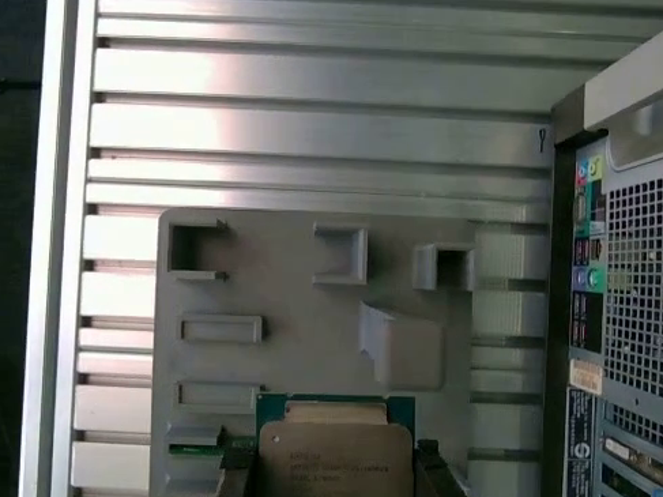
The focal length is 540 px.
### Does pixel (620, 36) sit beyond the 700 millimeters mark from the camera? Reply YES or NO.
NO

### Does pixel (130, 78) sit beyond the 200 millimeters mark from the camera? Reply YES or NO.
YES

### Does the cpu at (331, 469) sit beyond the 200 millimeters mark from the camera? Reply YES or NO.
NO

### Does pixel (311, 319) sit beyond the 910 millimeters mark from the camera? Reply YES or NO.
NO

### Does pixel (459, 330) sit beyond the 300 millimeters mark from the camera? Reply YES or NO.
YES

### Does pixel (636, 166) sit beyond the 500 millimeters mark from the camera? Reply YES or NO.
NO

### So how far away from us is pixel (599, 417) in this picture? I need it in mm. Leave out the unit.
352

### Give me the range from the camera to pixel (417, 206). I need it in mm. Leave out the unit.
386

